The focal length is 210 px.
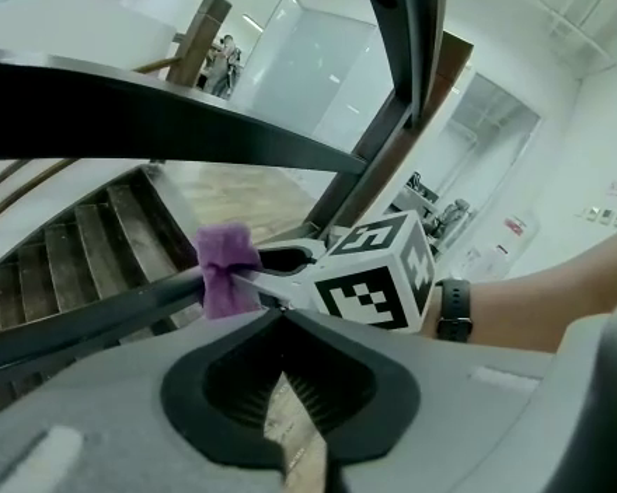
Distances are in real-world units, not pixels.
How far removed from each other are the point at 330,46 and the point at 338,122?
108.6 cm

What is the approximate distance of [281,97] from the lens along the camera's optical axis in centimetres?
254.5

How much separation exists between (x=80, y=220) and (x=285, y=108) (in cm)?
274.8

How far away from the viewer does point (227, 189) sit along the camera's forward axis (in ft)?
5.27

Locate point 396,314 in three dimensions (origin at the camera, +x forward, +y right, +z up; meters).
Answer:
(0.143, 0.060, -0.047)

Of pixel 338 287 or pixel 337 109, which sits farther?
pixel 337 109

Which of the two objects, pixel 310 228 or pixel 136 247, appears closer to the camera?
pixel 310 228

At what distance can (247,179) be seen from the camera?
1953 millimetres

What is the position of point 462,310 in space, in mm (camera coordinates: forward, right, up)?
(158, 125, -55)

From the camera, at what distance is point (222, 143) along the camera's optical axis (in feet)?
0.31

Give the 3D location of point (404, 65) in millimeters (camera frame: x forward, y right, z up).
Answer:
(202, 133, 223)

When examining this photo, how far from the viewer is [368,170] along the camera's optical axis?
39.7 centimetres

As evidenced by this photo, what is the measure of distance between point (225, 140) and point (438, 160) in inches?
221.46

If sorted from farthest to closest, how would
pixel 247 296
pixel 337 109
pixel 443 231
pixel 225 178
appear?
pixel 443 231
pixel 337 109
pixel 225 178
pixel 247 296

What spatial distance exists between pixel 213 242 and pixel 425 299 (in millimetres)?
191

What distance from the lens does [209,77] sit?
3059 mm

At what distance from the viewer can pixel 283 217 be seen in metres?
1.84

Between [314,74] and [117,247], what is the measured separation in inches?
114.88

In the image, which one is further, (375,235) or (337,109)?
(337,109)

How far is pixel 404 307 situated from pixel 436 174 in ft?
18.19

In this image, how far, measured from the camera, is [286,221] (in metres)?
1.81

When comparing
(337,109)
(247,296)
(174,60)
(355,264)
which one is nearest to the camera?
(355,264)

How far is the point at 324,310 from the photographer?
0.16m
